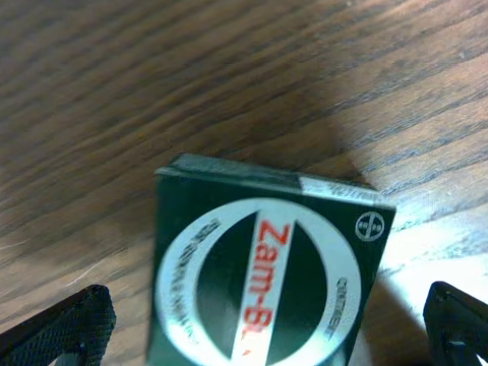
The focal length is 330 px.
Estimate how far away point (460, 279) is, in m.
0.119
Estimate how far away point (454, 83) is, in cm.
10.2
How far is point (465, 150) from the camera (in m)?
0.108
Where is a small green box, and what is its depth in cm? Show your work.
Pixel: (272, 234)
Edge pixels: (155, 259), (376, 270)
Size in pixels = sqrt((376 - 155)^2 + (270 - 259)^2) = 221 px
Real size ≈ 5.9 cm
Depth = focal length * real size / size in pixels = 330 * 5.9 / 221 = 8.8 cm
